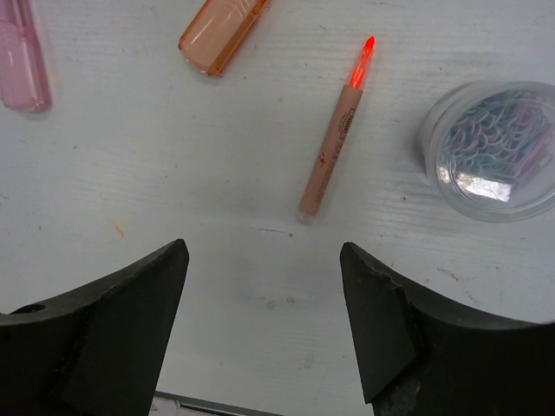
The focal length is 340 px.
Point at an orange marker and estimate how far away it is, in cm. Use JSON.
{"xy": [349, 99], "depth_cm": 18.3}
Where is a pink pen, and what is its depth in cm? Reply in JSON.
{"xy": [23, 82], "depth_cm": 20.3}
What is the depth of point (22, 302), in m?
0.272
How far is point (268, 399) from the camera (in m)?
0.265
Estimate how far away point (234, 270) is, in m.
0.234
